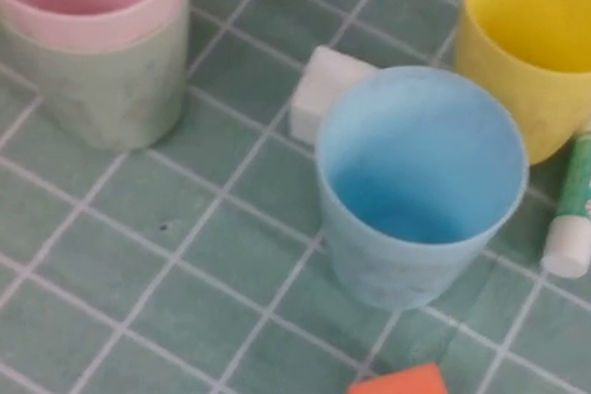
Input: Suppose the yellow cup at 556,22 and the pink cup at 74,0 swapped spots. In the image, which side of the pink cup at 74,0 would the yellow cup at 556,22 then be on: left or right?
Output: left
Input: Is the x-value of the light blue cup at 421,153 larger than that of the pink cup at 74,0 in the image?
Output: yes
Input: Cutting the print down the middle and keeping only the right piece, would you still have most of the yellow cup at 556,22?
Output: yes
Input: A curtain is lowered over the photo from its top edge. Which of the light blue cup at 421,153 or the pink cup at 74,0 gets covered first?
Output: the pink cup
